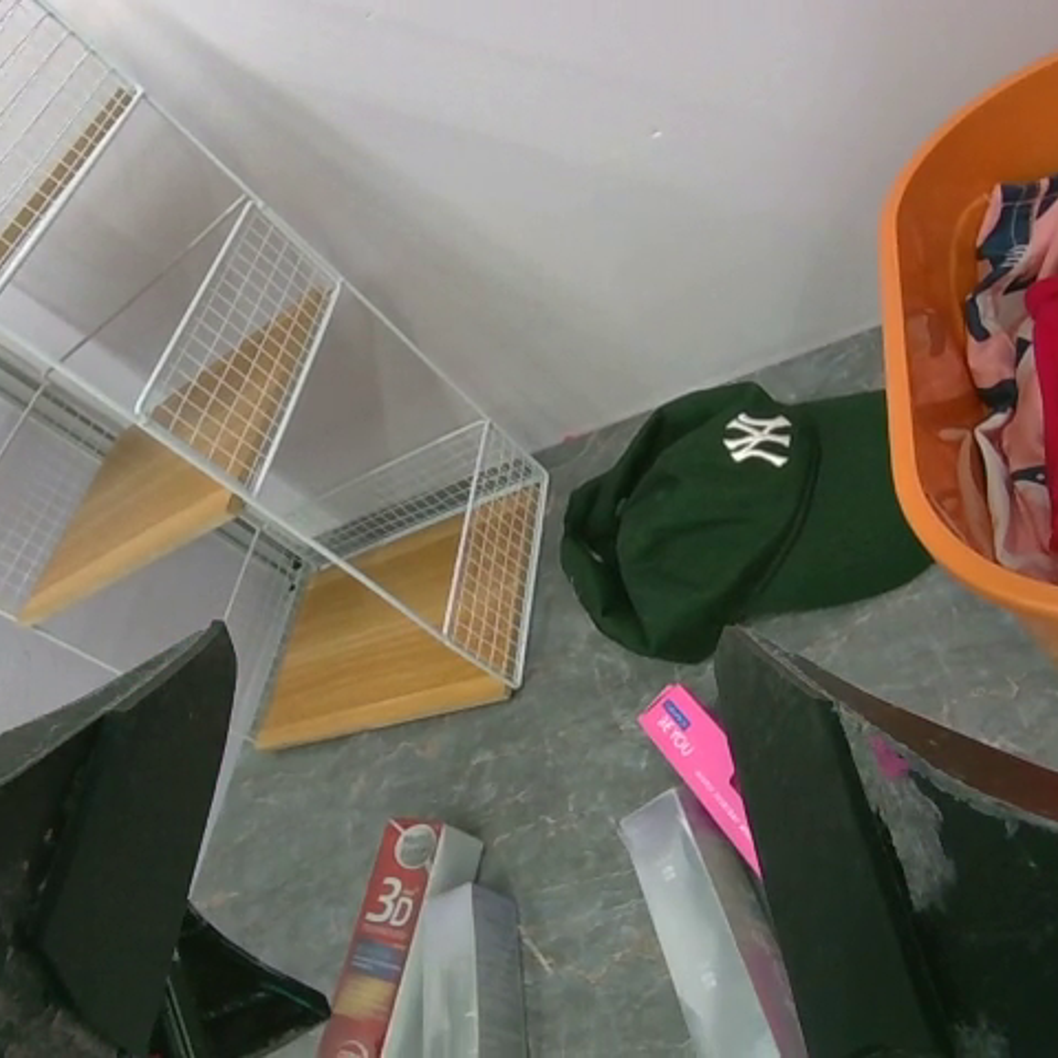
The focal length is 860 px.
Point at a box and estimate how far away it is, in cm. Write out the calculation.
Position in the image: (472, 968)
Edge pixels: (424, 972), (521, 970)
Span in the image = sqrt((521 - 424)^2 + (972 - 970)^2) = 97 px
True span: about 5.5 cm
Distance = focal length * true span / span in the image = 860 * 5.5 / 97 = 48.8 cm
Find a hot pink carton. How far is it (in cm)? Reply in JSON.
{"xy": [677, 721], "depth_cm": 46.9}
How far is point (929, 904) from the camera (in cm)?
8.1
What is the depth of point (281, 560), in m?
0.944
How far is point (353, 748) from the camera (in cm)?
70.7
